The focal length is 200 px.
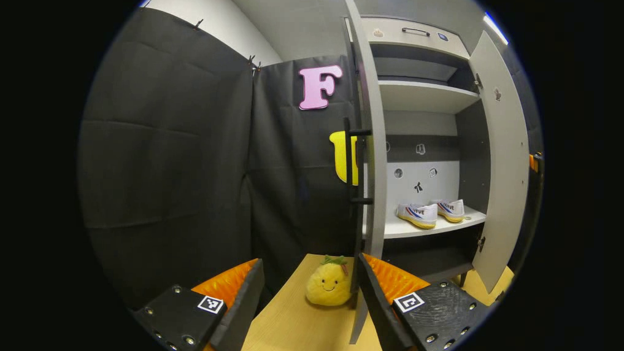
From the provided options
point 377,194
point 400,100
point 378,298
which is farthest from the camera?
point 400,100

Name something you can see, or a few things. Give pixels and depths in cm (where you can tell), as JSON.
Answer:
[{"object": "wooden floor", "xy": [297, 336]}, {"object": "yellow plush toy", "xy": [329, 283], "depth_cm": 58.8}]

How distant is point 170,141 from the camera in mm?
750

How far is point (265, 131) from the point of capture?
4.315 ft

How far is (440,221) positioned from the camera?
59.6 cm

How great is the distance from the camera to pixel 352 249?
107.7cm

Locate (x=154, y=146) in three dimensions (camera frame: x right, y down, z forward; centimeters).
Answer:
(-71.2, -14.1, 66.5)

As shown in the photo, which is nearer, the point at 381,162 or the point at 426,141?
the point at 381,162

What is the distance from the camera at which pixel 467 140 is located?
2.270 ft

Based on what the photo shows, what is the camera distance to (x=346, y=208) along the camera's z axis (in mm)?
1109

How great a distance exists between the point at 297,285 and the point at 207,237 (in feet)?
1.939

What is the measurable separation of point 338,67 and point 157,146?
1.256 metres

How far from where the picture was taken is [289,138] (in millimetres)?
1261

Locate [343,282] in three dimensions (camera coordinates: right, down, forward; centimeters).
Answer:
(11.4, 43.3, 59.5)

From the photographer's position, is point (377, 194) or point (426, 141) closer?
point (377, 194)

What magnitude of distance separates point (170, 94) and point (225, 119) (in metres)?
0.449

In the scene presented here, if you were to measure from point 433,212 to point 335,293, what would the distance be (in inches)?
17.82

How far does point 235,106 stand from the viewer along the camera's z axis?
1203mm
